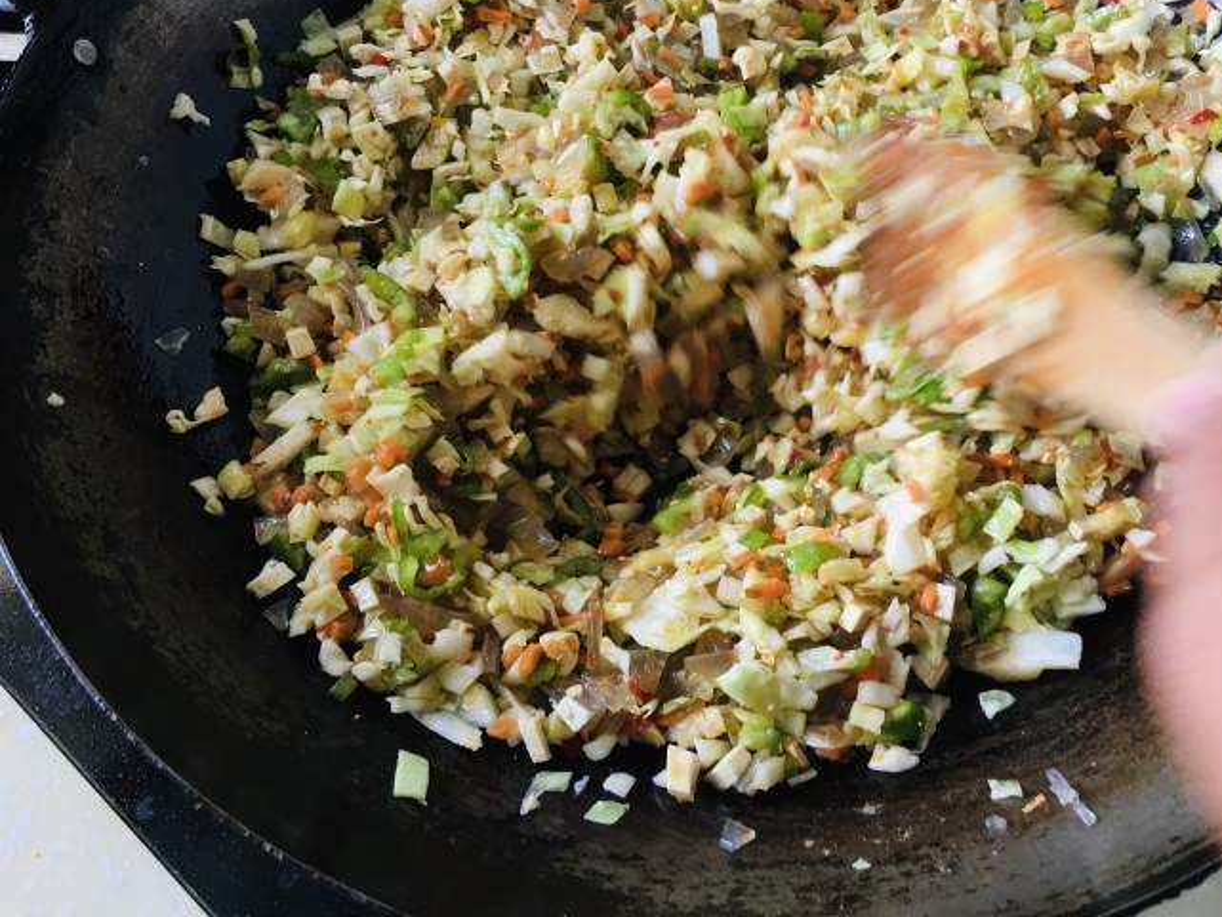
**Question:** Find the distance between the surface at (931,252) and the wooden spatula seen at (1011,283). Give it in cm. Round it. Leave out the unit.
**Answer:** 3

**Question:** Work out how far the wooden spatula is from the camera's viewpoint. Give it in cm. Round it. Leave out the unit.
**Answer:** 43

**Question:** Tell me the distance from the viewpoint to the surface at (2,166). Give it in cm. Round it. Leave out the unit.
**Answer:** 46

